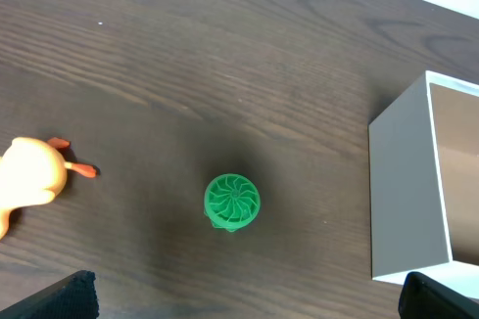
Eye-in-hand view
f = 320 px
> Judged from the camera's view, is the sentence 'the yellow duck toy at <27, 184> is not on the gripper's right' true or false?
True.
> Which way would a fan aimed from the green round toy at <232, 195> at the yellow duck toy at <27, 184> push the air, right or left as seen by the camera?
Left.
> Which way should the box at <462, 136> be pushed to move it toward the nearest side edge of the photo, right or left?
Right.
